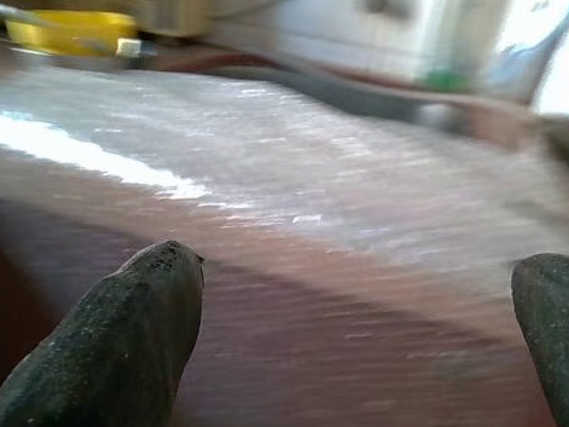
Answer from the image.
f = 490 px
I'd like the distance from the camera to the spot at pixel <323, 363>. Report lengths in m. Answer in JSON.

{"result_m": 0.397}

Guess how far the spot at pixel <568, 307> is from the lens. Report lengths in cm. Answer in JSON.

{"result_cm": 7.7}

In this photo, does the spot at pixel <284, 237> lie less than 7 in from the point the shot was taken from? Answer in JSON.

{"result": false}

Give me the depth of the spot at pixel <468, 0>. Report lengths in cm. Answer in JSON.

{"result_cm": 72.7}

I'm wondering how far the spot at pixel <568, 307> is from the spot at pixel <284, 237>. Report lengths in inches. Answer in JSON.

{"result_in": 10.3}

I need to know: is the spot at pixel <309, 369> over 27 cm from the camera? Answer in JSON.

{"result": true}

